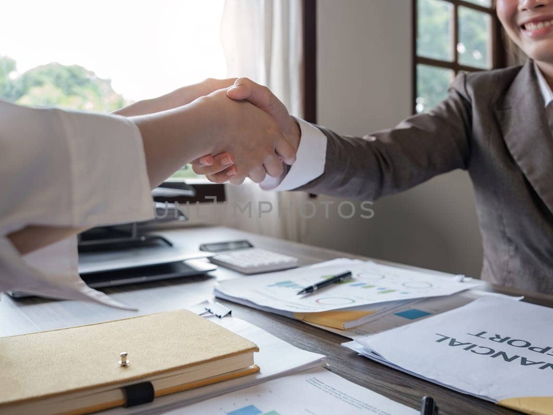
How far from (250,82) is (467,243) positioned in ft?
7.05

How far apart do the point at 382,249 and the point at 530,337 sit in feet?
5.70

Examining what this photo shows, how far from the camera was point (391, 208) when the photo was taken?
2365mm

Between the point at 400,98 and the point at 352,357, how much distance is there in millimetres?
1984

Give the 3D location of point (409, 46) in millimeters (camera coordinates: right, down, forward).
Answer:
(610, -741, 2411)

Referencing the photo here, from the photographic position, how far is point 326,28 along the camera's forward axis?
6.78ft

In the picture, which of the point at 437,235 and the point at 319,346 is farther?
the point at 437,235

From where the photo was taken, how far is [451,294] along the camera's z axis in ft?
2.82

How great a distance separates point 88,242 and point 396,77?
168 centimetres

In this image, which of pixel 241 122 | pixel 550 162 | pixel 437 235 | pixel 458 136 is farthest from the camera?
pixel 437 235

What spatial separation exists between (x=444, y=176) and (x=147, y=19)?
1.60m

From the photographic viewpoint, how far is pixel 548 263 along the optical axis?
1.10m

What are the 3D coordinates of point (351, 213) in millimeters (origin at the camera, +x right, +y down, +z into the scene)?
(319, 25, 2235)

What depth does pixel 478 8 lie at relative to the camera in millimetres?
2837

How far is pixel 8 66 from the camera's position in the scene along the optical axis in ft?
4.78

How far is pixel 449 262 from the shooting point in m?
2.61

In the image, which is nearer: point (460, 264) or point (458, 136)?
point (458, 136)

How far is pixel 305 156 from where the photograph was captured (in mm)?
997

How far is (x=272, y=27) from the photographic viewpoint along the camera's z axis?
6.06ft

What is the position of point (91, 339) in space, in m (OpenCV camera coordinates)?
(-0.19, 0.14, 0.54)

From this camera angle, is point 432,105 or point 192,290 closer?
point 192,290

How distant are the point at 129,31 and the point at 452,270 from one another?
1.89 m

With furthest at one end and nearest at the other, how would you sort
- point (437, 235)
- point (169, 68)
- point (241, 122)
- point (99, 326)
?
point (437, 235) > point (169, 68) > point (241, 122) > point (99, 326)
